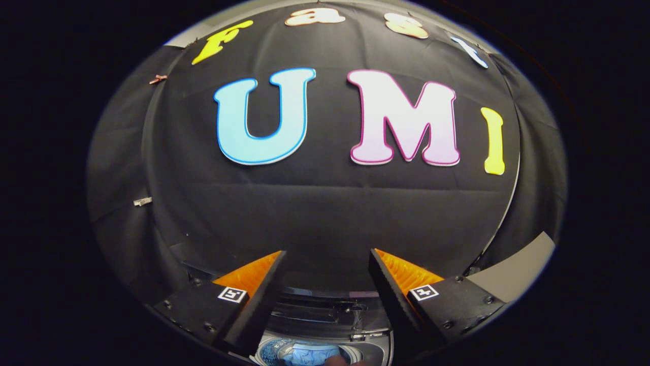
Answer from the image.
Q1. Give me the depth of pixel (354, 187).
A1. about 0.449 metres

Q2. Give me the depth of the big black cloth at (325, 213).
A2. about 0.471 metres

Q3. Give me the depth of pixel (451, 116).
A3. about 0.370 metres

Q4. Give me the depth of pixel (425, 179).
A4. about 0.433 metres

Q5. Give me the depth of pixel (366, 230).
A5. about 0.479 metres

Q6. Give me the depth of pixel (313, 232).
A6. about 0.487 metres

